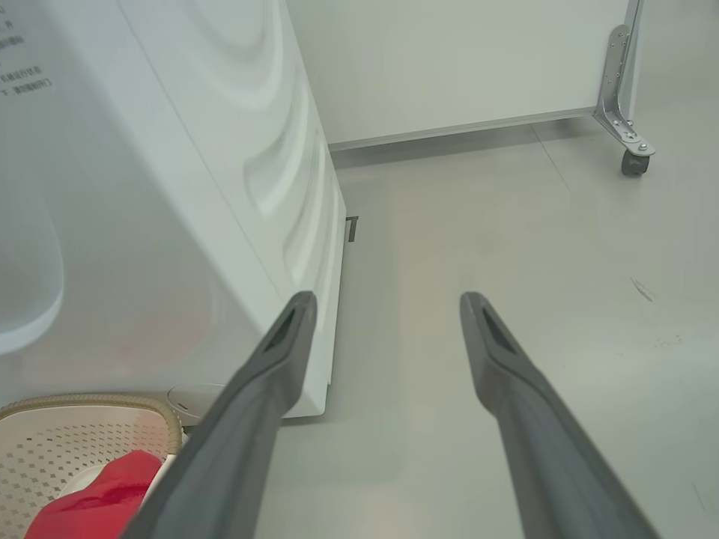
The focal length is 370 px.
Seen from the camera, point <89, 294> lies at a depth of 0.282 meters.
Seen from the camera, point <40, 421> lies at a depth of 0.410 meters.
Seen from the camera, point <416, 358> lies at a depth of 0.511 meters.
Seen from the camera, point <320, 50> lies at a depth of 0.776 meters.
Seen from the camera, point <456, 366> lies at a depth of 0.487 meters.
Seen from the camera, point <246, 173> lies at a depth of 0.343 meters.
